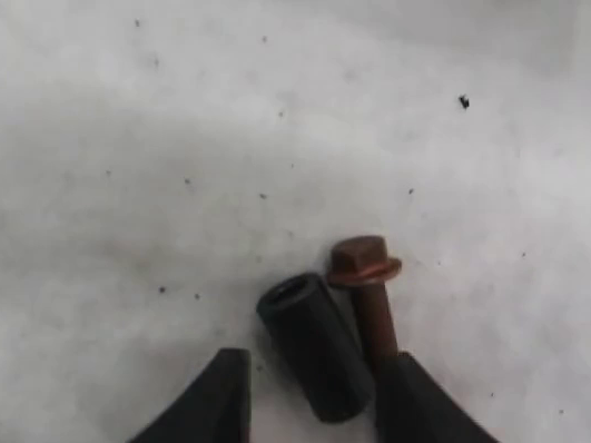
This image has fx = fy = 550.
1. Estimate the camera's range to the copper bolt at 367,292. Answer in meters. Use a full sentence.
From the viewpoint of this photo, the copper bolt at 367,292 is 0.143 meters away.
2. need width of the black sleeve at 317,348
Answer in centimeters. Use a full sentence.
The black sleeve at 317,348 measures 1.9 centimeters across.
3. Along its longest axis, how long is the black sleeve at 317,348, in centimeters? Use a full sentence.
At its longest, the black sleeve at 317,348 measures roughly 3.7 centimeters.
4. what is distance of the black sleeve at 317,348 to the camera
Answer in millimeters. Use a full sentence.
In camera coordinates, the black sleeve at 317,348 has a depth of 130 millimeters.
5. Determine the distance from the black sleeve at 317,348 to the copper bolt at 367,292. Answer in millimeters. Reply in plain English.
Straight-line distance, the black sleeve at 317,348 to the copper bolt at 367,292: 22 millimeters.
